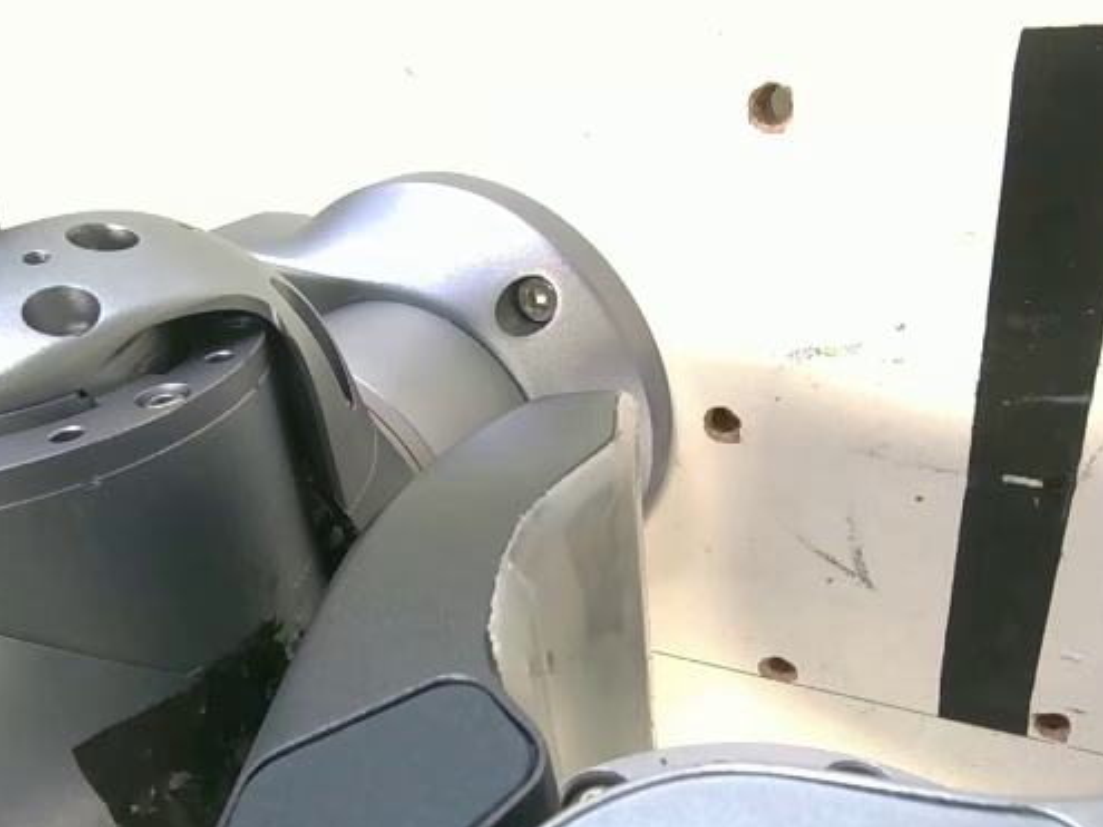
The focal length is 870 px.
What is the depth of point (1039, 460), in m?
0.170
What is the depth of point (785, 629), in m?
0.217
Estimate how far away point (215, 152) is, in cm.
21.3
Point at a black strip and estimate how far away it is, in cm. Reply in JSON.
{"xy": [1081, 79], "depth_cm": 13.7}
